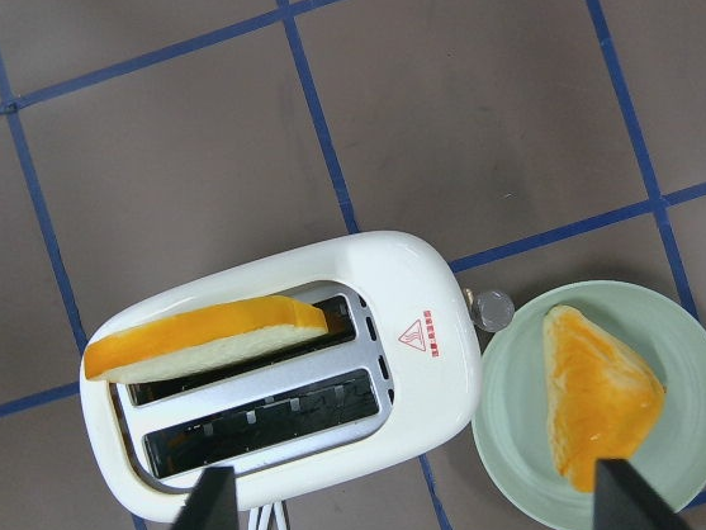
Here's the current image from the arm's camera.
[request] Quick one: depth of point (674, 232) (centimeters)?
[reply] 46.6cm
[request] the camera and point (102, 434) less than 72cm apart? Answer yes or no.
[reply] yes
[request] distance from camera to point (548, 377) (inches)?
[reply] 17.7in
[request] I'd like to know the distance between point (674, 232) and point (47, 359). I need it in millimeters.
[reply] 531mm
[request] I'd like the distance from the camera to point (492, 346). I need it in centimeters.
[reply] 45.6cm
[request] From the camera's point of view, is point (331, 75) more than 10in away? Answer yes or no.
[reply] yes
